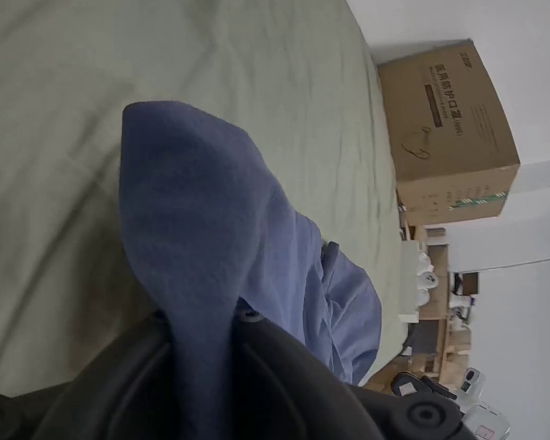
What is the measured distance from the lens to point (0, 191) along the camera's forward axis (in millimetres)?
75

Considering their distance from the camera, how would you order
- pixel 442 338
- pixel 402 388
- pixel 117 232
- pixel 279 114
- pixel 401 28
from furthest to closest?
1. pixel 442 338
2. pixel 401 28
3. pixel 402 388
4. pixel 279 114
5. pixel 117 232

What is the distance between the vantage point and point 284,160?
27.2cm

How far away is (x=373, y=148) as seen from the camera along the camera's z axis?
694 millimetres

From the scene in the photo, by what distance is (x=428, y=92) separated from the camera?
1.065 m

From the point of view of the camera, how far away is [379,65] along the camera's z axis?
1.220 m

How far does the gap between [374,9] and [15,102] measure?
1.257 metres

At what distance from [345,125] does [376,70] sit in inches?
35.14

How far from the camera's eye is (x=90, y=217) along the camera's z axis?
0.109 m

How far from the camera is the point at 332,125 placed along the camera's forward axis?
16.26 inches

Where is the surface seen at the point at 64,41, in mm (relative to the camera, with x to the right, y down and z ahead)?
(-93, -81, 93)

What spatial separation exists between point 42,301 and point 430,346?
2.764 metres

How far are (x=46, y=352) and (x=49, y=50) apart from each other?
0.131 metres

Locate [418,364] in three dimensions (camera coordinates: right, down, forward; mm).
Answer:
(830, 810, 1453)

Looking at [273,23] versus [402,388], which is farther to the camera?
[402,388]

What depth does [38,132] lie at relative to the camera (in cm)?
8.8

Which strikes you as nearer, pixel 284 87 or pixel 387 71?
pixel 284 87

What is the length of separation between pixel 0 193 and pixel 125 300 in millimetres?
73

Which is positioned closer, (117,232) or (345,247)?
(117,232)

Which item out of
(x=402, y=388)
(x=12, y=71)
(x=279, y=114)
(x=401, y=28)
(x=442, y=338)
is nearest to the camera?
(x=12, y=71)

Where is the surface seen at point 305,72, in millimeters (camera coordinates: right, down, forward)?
(47, -187, 351)

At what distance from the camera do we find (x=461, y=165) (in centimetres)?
93.5

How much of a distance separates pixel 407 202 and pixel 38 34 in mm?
1281
